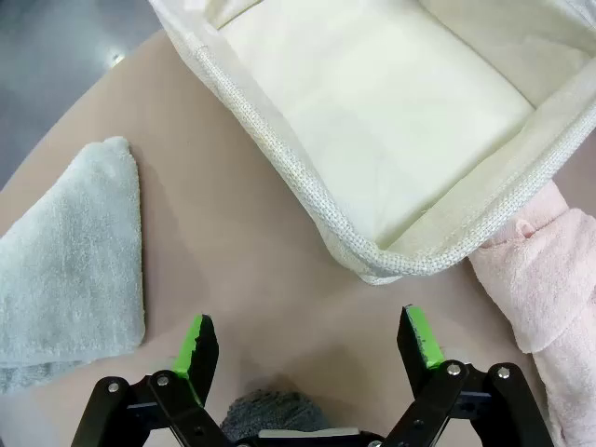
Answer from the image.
the spot at (427, 250) or the pale grey-green towel at (70, 270) in front: The spot at (427, 250)
the spot at (549, 133) to the pale grey-green towel at (70, 270) straight line: 11.2 inches
depth of the spot at (480, 69): 9.3 inches
the spot at (427, 250) to the spot at (480, 69) straight line: 8.7 inches
the spot at (367, 156) depth value: 9.5 inches
the spot at (72, 176) to the spot at (367, 156) dist: 9.0 inches
front-most of the spot at (562, 104), the spot at (356, 372): The spot at (562, 104)
